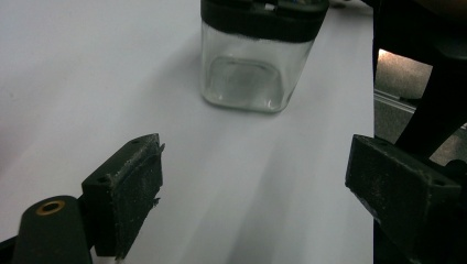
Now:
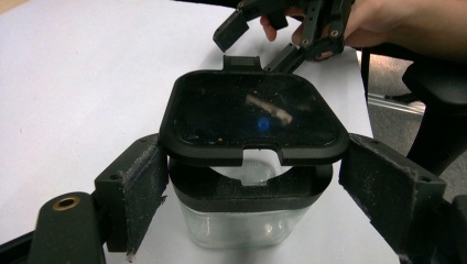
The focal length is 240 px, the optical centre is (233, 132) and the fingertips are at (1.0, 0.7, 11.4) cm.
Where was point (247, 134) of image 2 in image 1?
out of view
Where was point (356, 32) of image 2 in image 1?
out of view
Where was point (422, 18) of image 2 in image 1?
out of view
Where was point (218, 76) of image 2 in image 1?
out of view
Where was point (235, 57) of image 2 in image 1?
out of view
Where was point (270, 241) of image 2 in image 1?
[270, 109]
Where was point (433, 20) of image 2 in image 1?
out of view
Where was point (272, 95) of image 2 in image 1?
out of view
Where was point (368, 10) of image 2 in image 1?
out of view
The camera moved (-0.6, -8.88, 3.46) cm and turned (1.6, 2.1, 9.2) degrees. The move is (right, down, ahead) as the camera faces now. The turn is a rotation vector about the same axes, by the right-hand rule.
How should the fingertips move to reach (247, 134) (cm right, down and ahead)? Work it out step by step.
Same point in image 1: out of view, so can't triangulate
Depth ≈ 8.4 cm
Right of the camera = (x - centre x) · depth / focal length = (247 - 233) · 8.4 / 240 = 0.5 cm
Down from the camera = (y - centre y) · depth / focal length = (134 - 132) · 8.4 / 240 = 0.1 cm
From the fingertips = (right, down, depth) - fingertips = (0.5, 0.1, 8.4) - (1.0, 0.7, 11.4) = (-0.5, -0.6, -3.0) cm
Between the fingers? maybe
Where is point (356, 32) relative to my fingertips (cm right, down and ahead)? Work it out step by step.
Same point in image 1: out of view, so can't triangulate
Depth ≈ 25.3 cm
Right of the camera = (x - centre x) · depth / focal length = (356 - 233) · 25.3 / 240 = 13.0 cm
Down from the camera = (y - centre y) · depth / focal length = (32 - 132) · 25.3 / 240 = -10.5 cm
From the fingertips = (right, down, depth) - fingertips = (13.0, -10.5, 25.3) - (1.0, 0.7, 11.4) = (12.0, -11.2, 13.9) cm
Between the fingers? no
